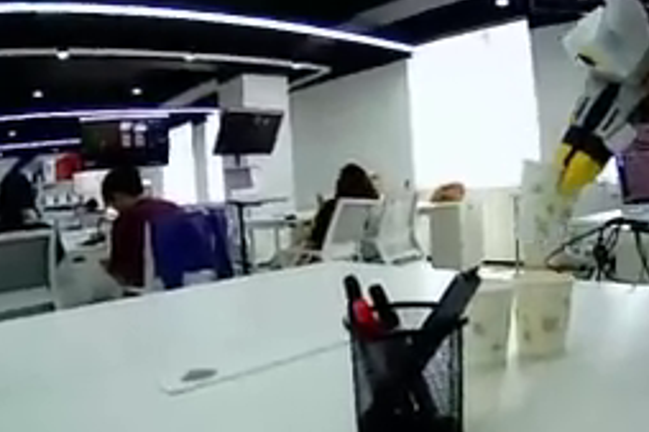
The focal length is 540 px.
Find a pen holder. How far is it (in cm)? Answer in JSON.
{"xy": [404, 377], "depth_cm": 35.1}
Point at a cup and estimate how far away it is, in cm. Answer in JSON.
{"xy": [542, 292], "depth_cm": 53.1}
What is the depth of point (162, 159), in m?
3.428
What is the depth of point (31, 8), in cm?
308.8
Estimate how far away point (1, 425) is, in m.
0.426
